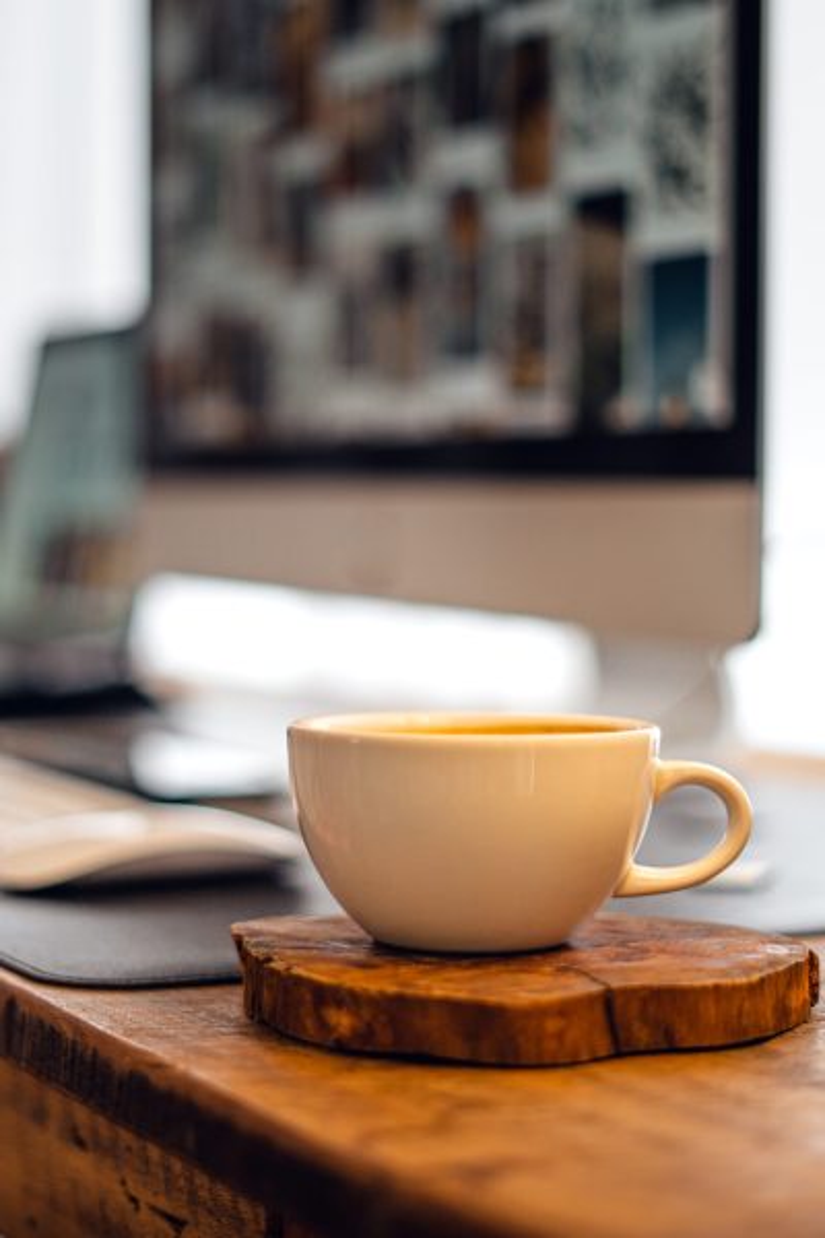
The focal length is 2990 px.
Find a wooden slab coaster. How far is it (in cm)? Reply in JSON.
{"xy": [526, 991], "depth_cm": 73.9}
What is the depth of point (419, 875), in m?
0.77
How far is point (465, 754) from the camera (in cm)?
76.3
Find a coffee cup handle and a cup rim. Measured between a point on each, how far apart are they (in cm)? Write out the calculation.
Coffee cup handle: at (716, 853), depth ≈ 80.8 cm
Cup rim: at (469, 727), depth ≈ 84.0 cm
Gap across the image ≈ 7.4 cm
Depth gap = 84.0 - 80.8 = 3.2 cm
Total distance = √(gap across the image² + depth gap²) = √(7.4² + 3.2²) = 8.1 cm
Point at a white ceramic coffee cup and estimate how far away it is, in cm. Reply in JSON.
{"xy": [491, 822], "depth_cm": 76.7}
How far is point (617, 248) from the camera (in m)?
1.24
